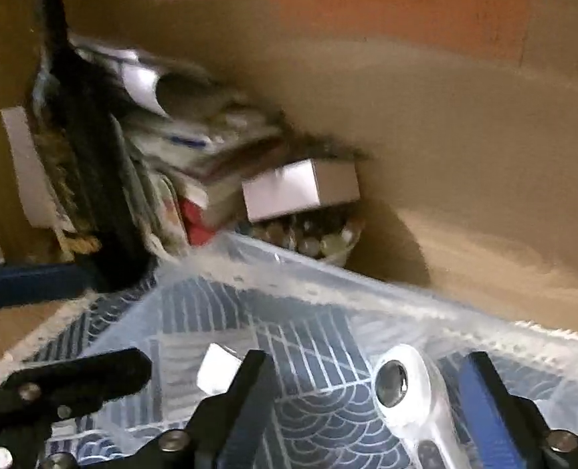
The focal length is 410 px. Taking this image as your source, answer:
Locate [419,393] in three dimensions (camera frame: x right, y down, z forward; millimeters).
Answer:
(71, 89, 210)

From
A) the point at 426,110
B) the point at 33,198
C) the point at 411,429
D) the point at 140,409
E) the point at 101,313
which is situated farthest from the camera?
the point at 33,198

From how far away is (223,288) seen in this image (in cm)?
33.9

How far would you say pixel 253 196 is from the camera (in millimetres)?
339

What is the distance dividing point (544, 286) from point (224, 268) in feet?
0.882

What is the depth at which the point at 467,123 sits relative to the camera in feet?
0.909

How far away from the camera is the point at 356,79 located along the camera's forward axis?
317 millimetres

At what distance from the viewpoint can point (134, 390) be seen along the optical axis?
5.34 inches

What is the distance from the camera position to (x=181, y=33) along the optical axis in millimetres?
405

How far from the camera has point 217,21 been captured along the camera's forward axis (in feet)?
1.221

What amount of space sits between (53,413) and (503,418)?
0.125 m

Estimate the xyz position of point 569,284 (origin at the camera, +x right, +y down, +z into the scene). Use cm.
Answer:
(22.5, 3.8, 27.6)

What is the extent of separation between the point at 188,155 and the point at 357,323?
183 millimetres

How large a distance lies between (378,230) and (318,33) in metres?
0.185

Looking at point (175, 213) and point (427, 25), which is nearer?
point (427, 25)

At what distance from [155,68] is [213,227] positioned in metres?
0.142

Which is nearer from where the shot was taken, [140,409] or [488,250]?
[140,409]

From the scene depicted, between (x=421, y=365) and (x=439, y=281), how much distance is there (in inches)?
6.02

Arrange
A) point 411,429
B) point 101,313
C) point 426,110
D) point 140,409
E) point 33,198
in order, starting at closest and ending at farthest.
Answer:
point 411,429 < point 140,409 < point 426,110 < point 101,313 < point 33,198

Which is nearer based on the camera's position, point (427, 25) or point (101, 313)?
point (427, 25)

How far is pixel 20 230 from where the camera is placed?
0.416 m

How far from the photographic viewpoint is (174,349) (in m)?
0.296

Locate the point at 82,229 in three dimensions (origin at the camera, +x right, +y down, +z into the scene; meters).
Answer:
(-0.182, -0.007, 0.330)
